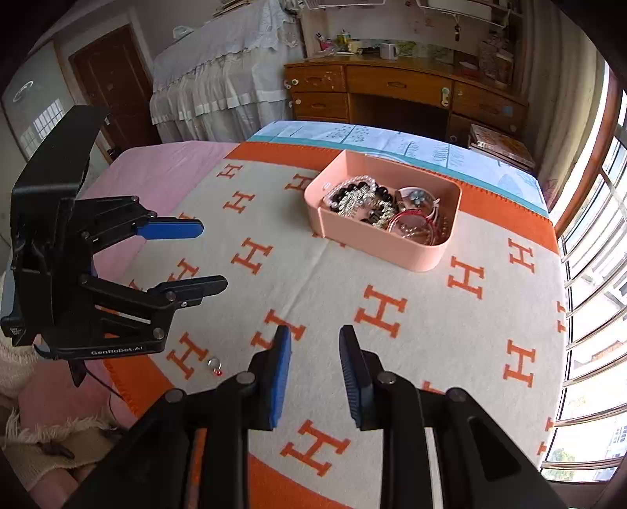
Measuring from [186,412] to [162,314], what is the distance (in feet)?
0.265

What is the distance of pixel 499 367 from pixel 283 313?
0.787 ft

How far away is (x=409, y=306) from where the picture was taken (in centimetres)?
23.2

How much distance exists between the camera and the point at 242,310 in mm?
260

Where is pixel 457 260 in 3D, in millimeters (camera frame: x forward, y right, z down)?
(250, 172, -11)

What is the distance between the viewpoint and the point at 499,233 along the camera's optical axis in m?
0.259

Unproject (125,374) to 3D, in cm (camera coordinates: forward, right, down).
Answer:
(23.0, -25.8, 14.3)

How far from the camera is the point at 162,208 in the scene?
64.5cm

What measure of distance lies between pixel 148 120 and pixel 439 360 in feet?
11.942

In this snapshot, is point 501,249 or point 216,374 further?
point 501,249

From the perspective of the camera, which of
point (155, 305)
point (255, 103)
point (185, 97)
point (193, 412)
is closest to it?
point (193, 412)

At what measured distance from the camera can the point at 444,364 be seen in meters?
0.193

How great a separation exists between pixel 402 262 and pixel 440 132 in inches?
50.13

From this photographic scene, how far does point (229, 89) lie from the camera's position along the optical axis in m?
1.068

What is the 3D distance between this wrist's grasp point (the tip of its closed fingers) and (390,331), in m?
0.120

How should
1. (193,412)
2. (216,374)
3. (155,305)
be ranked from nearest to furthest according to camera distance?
(193,412) → (155,305) → (216,374)

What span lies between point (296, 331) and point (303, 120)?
1325 millimetres

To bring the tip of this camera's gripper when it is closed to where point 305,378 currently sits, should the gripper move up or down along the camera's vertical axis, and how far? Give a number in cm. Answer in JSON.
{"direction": "down", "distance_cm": 6.6}

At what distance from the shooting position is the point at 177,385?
218 millimetres

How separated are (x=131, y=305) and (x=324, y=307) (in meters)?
0.182

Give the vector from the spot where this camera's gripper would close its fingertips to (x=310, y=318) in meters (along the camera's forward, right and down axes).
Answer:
(0.114, -0.004, 0.014)

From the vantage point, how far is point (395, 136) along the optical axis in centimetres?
42.5

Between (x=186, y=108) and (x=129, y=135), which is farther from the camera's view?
(x=129, y=135)

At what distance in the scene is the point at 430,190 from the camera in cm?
28.8

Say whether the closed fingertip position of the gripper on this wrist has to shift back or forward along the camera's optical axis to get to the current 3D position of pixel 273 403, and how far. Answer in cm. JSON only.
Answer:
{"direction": "back", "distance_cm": 5.6}

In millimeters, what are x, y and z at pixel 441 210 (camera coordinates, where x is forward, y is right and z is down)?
(284, 172, -80)

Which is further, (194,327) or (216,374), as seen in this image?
(194,327)
